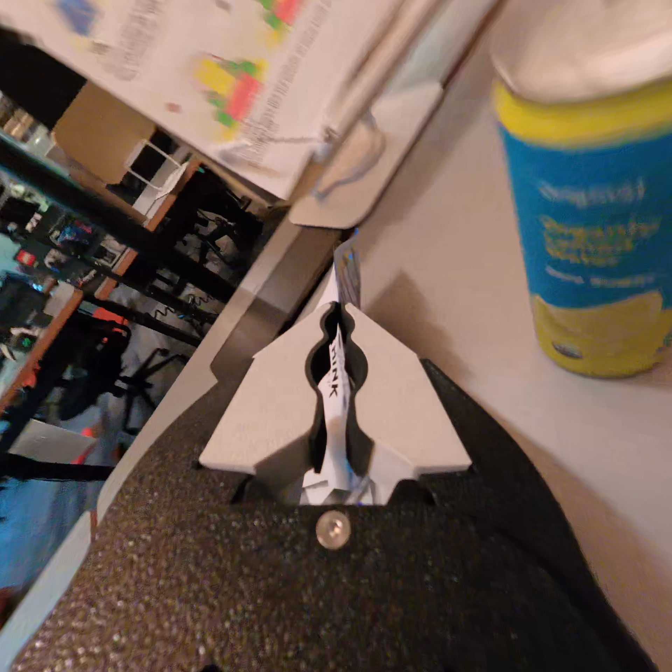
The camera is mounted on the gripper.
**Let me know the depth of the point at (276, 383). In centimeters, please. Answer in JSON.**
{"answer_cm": 8.7}

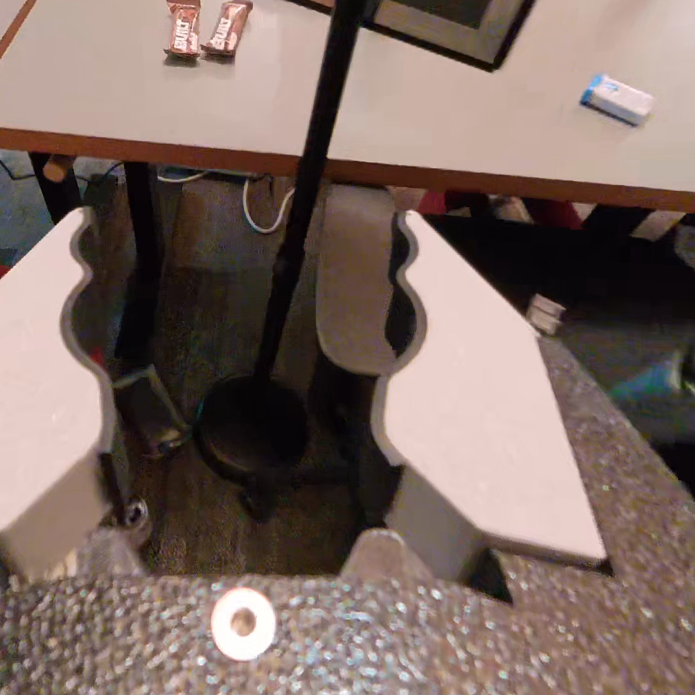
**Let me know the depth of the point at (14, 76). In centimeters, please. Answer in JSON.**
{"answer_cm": 50.5}

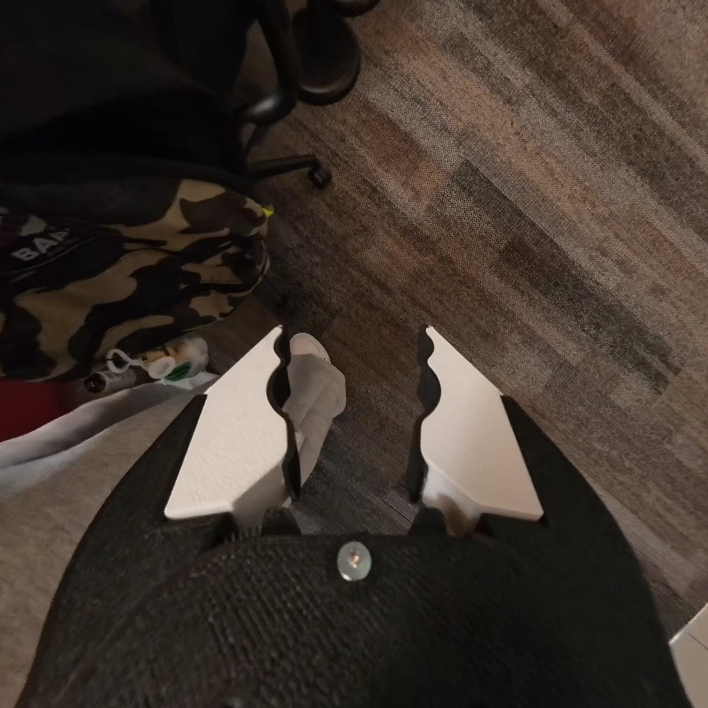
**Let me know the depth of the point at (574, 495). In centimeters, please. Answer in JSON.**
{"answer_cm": 6.4}

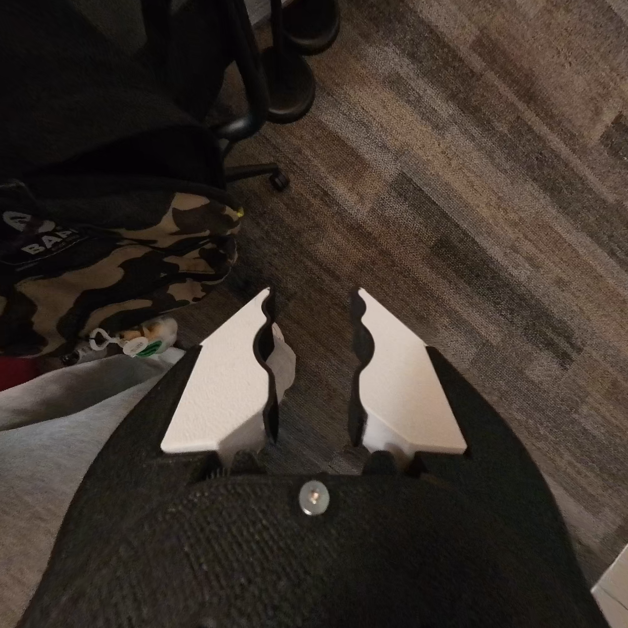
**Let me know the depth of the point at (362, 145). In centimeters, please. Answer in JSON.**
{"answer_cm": 95.2}

